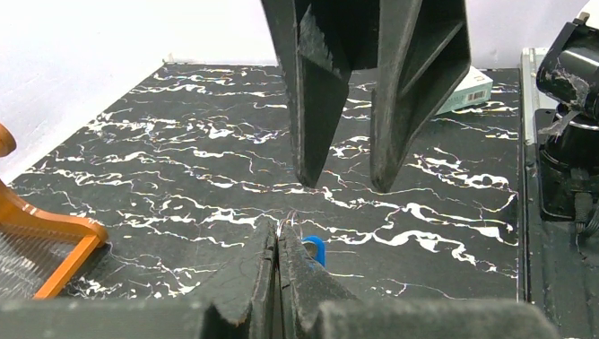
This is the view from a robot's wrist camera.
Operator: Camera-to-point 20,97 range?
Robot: 60.9 centimeters.
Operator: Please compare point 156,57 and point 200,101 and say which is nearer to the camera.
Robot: Point 200,101.
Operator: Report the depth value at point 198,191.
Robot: 50.3 centimeters.
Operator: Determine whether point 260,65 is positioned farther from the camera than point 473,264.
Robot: Yes.
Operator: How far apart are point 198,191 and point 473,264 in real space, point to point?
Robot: 33.2 centimeters.
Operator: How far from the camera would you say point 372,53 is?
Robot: 19.8 centimeters.
